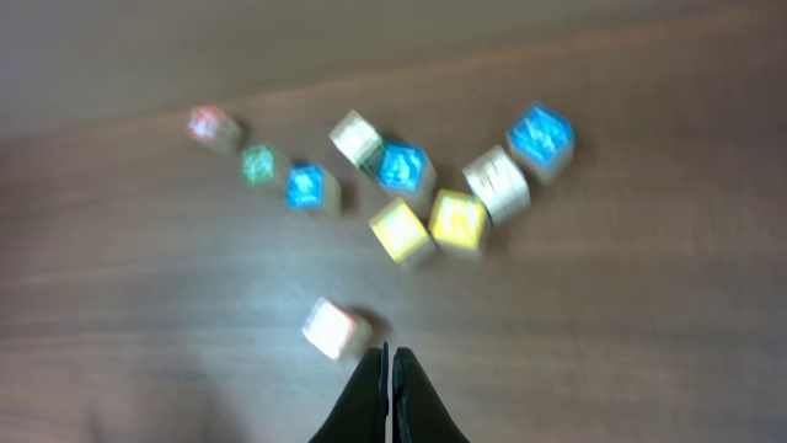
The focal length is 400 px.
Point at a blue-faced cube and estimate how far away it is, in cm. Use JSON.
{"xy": [312, 192], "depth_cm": 30.9}
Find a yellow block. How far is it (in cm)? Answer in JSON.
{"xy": [400, 231], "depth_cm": 27.5}
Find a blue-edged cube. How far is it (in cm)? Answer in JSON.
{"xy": [357, 139], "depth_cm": 30.8}
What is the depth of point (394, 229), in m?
0.277
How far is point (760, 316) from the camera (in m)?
0.219
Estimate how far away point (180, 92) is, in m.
0.429
